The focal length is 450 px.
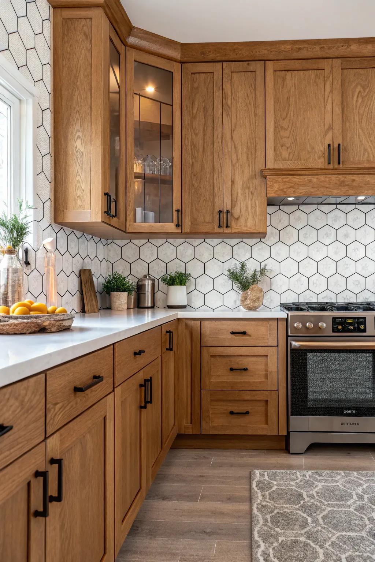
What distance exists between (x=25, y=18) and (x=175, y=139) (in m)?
1.17

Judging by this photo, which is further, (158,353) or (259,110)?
(259,110)

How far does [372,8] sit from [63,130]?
1.86 metres

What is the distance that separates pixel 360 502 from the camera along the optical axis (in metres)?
2.07

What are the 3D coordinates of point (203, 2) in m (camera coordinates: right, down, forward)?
(0.09, -1.54, 2.50)

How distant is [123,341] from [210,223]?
158 centimetres

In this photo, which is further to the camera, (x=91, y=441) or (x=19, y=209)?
(x=19, y=209)

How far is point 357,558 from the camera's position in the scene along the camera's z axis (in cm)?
165

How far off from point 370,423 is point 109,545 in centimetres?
191

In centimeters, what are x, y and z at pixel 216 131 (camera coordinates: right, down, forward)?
(19, -100, 301)

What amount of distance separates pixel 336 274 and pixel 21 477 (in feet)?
9.44

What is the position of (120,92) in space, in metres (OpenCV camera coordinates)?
(-0.41, -1.17, 2.79)

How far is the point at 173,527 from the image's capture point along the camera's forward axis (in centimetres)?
187

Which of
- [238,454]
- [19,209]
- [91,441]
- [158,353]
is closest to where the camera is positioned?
[91,441]

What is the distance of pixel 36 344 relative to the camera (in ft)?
3.83

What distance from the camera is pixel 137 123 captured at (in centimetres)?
291

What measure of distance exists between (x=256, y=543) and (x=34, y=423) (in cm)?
125

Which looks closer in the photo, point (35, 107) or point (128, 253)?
point (35, 107)

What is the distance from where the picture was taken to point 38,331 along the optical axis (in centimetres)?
147

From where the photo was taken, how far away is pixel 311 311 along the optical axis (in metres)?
2.75

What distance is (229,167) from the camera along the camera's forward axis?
3.00 metres

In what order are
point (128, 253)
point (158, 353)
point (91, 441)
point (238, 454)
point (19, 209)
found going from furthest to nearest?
point (128, 253), point (238, 454), point (158, 353), point (19, 209), point (91, 441)

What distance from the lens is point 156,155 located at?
298cm
